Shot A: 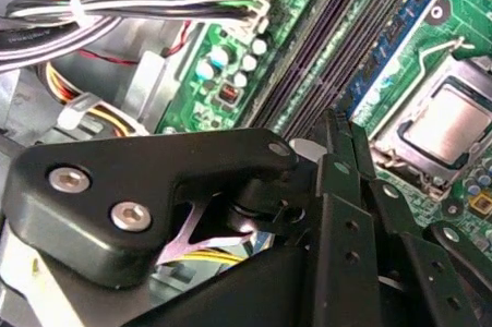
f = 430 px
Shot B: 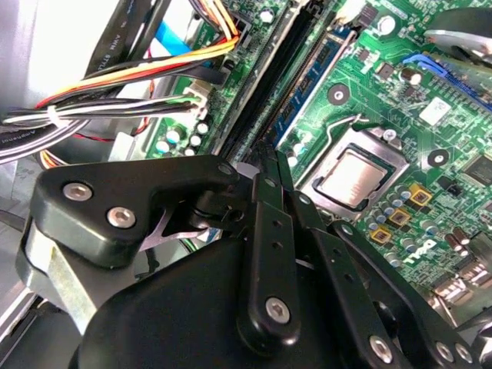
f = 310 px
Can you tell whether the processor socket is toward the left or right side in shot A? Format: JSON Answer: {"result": "right"}
